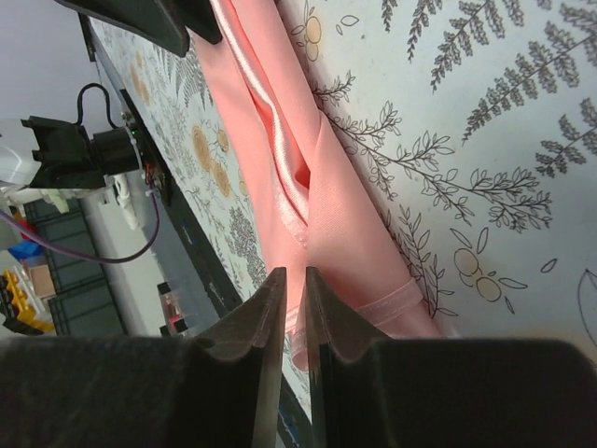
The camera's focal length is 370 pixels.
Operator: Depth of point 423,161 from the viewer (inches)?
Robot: 4.7 in
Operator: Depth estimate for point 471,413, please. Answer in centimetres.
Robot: 2.9 cm
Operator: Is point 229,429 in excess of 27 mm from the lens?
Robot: yes
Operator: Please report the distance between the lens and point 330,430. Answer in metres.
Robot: 0.066 m
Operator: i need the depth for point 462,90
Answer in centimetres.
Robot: 10.1 cm
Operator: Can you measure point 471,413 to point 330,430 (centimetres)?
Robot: 4.4 cm
